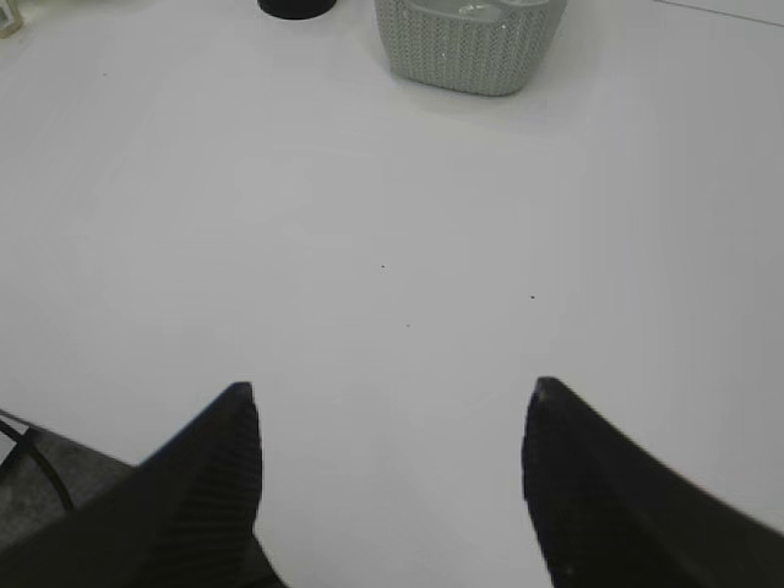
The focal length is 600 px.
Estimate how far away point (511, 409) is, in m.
0.347
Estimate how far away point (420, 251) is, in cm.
41.4
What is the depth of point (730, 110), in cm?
49.9
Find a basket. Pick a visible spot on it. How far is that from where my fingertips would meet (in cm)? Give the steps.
Where the fingertips would meet: at (388, 397), depth ≈ 12.1 cm
Basket: at (472, 50), depth ≈ 46.5 cm
Ahead = object depth − fingertip depth = 46.5 − 12.1 = 34.4 cm
Right of the fingertips ≈ 6.1 cm
Down from the fingertips ≈ -19.5 cm
Straight-line distance = √(ahead² + right² + down²) = √(34.4² + 6.1² + (-19.5)²) = 40.0 cm
